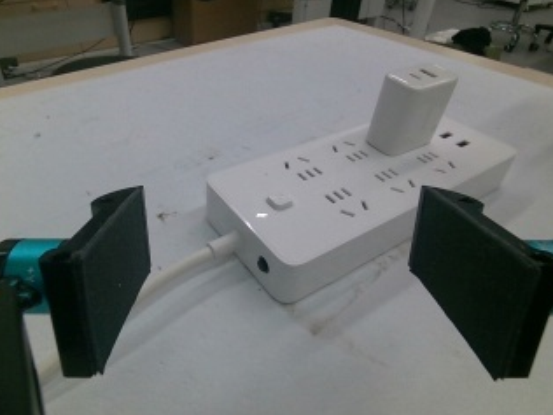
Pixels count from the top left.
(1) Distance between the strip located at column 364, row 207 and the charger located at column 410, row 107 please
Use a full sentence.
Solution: The estimated distance from the charger located at column 410, row 107 to the strip located at column 364, row 207 is 76 millimetres.
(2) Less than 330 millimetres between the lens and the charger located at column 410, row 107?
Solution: yes
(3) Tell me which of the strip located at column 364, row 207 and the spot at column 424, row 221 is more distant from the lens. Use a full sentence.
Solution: Between the strip located at column 364, row 207 and the spot at column 424, row 221, the more distant from the lens is the strip located at column 364, row 207.
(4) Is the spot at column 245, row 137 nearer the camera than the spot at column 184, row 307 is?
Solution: no
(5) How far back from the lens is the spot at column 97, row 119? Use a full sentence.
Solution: The camera sees the spot at column 97, row 119 at a depth of 330 millimetres.
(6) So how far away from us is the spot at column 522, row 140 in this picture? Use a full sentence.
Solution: The spot at column 522, row 140 appears at a camera distance of 365 millimetres.
